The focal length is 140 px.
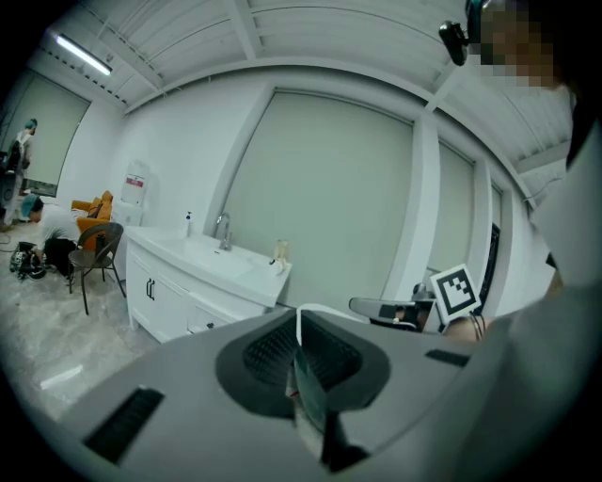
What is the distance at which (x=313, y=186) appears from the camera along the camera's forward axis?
113.2cm

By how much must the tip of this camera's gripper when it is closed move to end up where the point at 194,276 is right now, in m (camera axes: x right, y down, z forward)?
(-0.459, 0.097, 0.398)

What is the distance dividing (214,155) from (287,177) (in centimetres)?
68.0

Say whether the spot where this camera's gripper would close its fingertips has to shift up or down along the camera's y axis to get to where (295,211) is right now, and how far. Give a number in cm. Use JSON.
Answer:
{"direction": "up", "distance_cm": 29.3}

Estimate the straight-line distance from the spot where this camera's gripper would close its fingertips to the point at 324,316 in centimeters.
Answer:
2.0

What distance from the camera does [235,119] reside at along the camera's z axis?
1013 mm

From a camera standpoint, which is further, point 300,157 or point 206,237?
point 300,157

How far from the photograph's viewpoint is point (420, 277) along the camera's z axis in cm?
90.4

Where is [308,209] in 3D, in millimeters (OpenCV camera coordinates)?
(56, -254, 1131)

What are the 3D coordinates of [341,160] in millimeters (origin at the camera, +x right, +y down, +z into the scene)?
(358, -705, 1122)

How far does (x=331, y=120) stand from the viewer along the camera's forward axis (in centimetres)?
113.2

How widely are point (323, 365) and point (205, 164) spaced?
1491mm

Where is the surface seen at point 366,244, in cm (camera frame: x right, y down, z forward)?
(53.4, 2.9, 110.0)

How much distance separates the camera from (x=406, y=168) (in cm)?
108.3

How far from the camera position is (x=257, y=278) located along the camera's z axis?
0.68 metres

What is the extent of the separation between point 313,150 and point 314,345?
137.7 cm

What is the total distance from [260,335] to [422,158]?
1595 mm

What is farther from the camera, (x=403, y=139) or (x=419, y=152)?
(x=403, y=139)

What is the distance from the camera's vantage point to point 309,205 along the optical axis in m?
1.13

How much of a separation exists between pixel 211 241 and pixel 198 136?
1109mm

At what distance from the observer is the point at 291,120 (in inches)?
45.53

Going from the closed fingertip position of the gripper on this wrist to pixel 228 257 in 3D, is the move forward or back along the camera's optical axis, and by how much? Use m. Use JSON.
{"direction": "forward", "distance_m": 0.781}

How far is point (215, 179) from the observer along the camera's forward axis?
39.87 inches

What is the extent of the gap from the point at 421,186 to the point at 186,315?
1.78 meters
